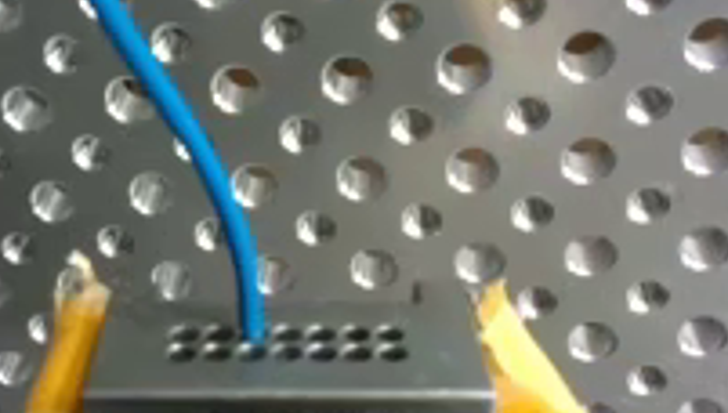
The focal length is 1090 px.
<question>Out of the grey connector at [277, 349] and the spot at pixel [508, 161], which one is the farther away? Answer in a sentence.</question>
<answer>I think the spot at pixel [508, 161].</answer>
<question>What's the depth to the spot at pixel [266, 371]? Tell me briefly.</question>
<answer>Roughly 11.2 cm.</answer>
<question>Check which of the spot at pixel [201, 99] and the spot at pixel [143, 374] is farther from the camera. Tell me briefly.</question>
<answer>The spot at pixel [201, 99], by depth.</answer>
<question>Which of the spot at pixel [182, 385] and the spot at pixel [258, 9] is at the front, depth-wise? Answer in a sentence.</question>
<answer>The spot at pixel [182, 385] is closer to the camera.</answer>
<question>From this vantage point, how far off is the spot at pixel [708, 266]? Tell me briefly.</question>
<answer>Looks like 20.9 cm.</answer>
